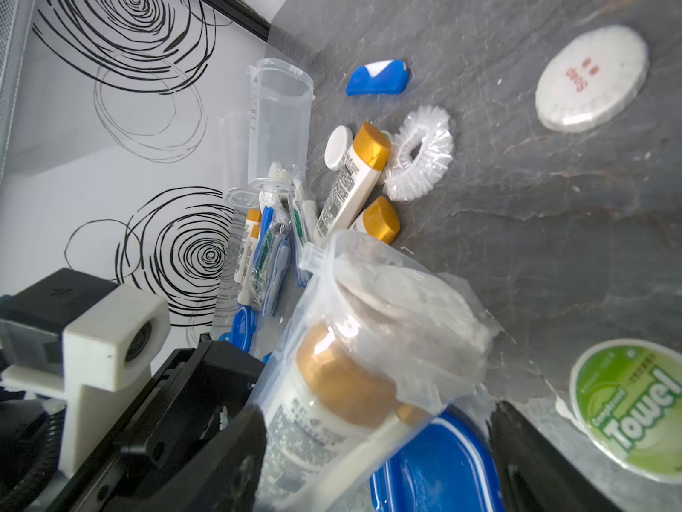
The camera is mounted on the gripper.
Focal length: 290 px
How far do I need to slide sideways to line up with the blue lid seen at column 438, row 466? -> Around 37 millimeters right.
How far is it, along the gripper's heading, from the fingertips to the blue lid seen at column 438, row 466? -> Approx. 41 millimeters.
